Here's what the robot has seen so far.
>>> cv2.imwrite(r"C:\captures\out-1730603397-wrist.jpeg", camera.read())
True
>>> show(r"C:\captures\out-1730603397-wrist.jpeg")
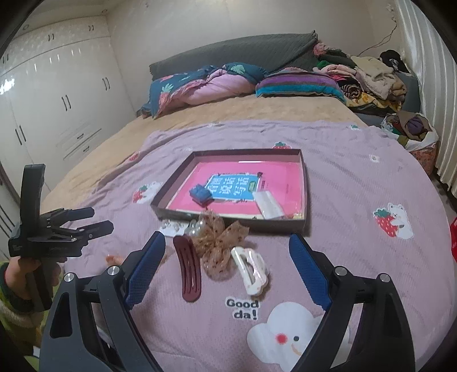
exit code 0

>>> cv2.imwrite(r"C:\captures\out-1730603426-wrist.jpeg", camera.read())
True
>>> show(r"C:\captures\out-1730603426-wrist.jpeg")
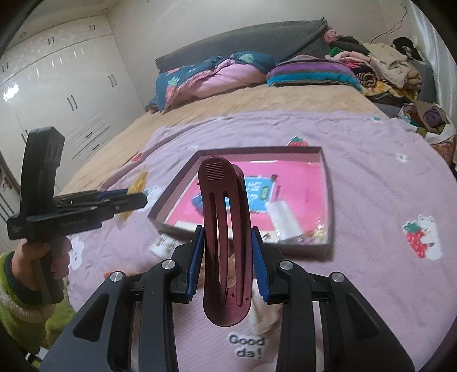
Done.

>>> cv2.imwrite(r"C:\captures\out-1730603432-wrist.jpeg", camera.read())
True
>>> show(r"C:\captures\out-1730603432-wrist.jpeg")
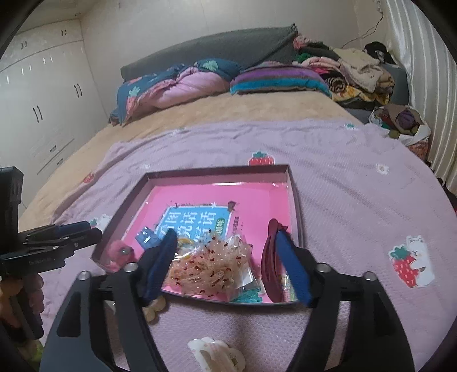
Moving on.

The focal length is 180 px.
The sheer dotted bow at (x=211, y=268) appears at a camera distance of 0.18 meters.
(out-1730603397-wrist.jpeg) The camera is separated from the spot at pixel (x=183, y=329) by 0.18 meters.
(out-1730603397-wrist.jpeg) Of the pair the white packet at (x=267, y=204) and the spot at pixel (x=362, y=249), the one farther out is the white packet at (x=267, y=204).
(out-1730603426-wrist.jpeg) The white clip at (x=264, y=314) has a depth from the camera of 0.15 meters.
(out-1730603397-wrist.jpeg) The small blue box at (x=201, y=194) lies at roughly 0.36 meters from the camera.
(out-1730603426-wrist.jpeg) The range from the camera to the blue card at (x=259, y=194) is 0.32 meters.
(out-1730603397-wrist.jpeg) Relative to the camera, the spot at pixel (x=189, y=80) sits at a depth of 1.19 meters.
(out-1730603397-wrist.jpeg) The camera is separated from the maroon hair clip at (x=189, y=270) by 0.25 meters.
